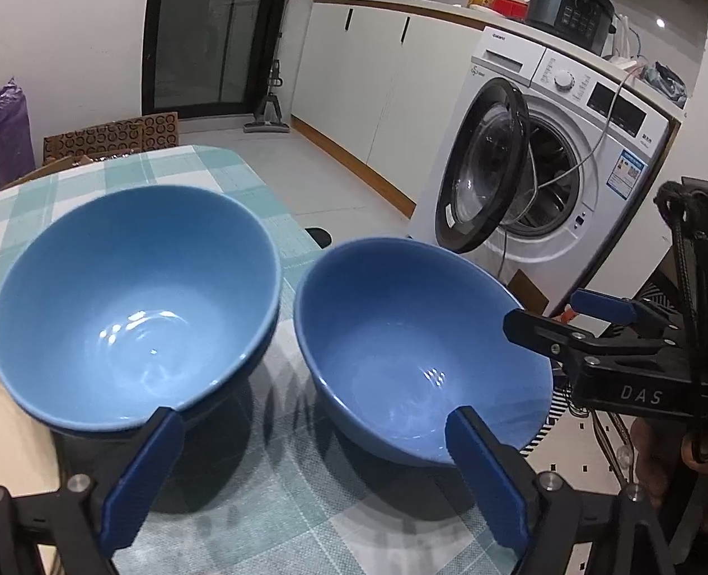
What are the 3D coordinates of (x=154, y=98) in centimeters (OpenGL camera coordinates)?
(-101.4, 103.7, -139.2)

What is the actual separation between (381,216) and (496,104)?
2.379 ft

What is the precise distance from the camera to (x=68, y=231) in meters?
0.17

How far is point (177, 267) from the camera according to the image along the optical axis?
226mm

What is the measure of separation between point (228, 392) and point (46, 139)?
3.942 ft

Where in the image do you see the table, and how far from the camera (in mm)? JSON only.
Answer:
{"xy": [218, 557], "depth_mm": 136}

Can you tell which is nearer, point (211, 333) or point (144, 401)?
point (144, 401)

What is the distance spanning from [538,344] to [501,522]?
0.373 ft

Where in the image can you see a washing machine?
(559,165)

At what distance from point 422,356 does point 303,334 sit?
0.444ft

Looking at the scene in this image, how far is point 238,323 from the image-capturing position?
0.682 ft

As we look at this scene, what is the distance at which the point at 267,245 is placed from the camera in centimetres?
18.1

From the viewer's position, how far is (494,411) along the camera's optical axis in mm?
212

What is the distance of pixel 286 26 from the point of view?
4.887 ft

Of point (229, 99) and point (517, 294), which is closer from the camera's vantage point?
point (517, 294)

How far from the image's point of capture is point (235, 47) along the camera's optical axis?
146.2 centimetres

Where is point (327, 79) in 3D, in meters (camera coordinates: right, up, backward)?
(-0.108, 1.096, -1.568)

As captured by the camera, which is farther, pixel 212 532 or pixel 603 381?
pixel 212 532

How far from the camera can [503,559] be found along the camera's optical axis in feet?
0.55
